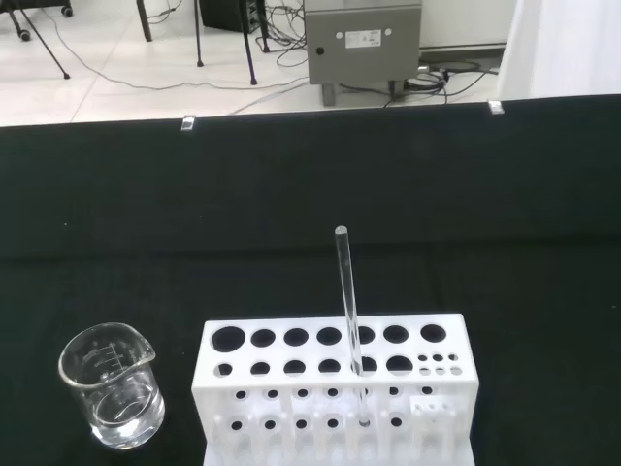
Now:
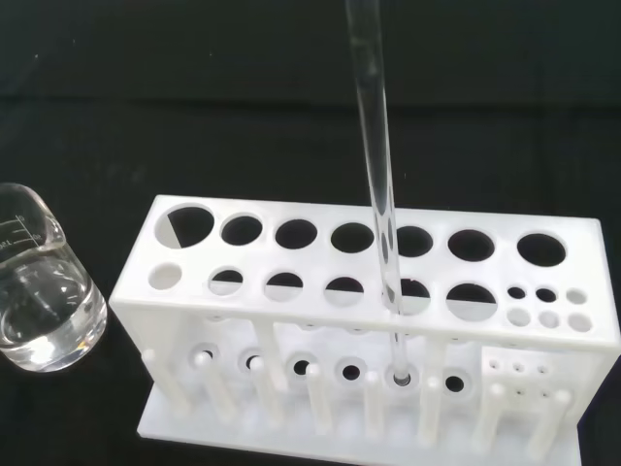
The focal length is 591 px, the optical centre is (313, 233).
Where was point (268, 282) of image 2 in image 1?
[285, 367]
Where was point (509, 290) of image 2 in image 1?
[419, 357]
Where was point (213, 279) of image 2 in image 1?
[252, 368]
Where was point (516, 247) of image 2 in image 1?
[420, 332]
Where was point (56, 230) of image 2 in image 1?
[148, 349]
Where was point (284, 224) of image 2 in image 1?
[288, 332]
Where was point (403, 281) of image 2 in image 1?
[362, 357]
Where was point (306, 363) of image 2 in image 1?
[303, 421]
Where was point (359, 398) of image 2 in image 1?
[340, 437]
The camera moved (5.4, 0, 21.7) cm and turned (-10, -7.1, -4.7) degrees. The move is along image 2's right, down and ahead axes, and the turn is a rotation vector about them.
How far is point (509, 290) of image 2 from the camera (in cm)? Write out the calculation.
Match in image 1: (419, 357)
Lens distortion: small
With the camera's turn undone = (419, 357) rotated by (10, 7.1, 4.7) degrees = (487, 265)
Parallax in y = 265 − 290 = -25 px
Pixels from centre = 265 − 233 = 32 px
Depth = (focal length × move down − pixels from centre × move ahead) / parallax = (591 × 0 − 32 × 21.7) / (-25) = (0 − 694.4) / (-25) = -694.4 / (-25) = 27.8 cm
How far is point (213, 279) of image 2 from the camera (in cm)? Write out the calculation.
Match in image 1: (252, 368)
Lens distortion: small
With the camera's turn undone = (252, 368) rotated by (10, 7.1, 4.7) degrees = (320, 260)
Parallax in x = 320 − 213 = 107 px
Pixels from centre = 320 − 313 = 7 px
Depth = (focal length × move right − pixels from centre × move ahead) / parallax = (591 × 5.4 − 7 × 21.7) / 107 = (3191.4 − 151.9) / 107 = 3039.5 / 107 = 28.4 cm
